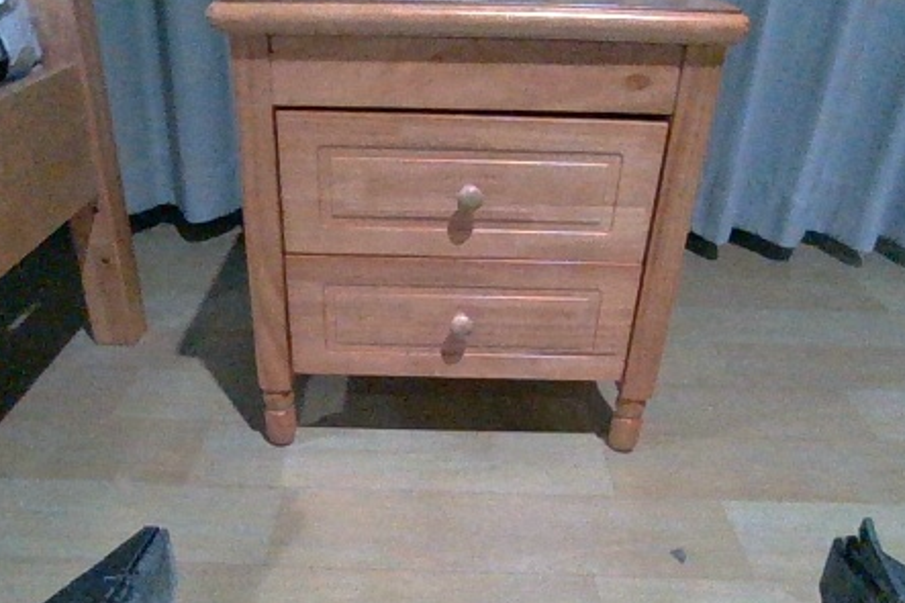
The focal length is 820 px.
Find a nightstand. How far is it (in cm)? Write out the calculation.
Pixel: (470, 156)
Edge pixels: (244, 204), (690, 212)
Apparent span = √((690 - 244)² + (212 - 204)²) = 446 px
True span ≈ 43.8 cm
Depth = focal length × true span / apparent span = 820 × 43.8 / 446 = 80.5 cm
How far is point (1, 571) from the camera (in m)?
0.772
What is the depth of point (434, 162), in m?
0.783
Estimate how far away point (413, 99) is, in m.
0.751
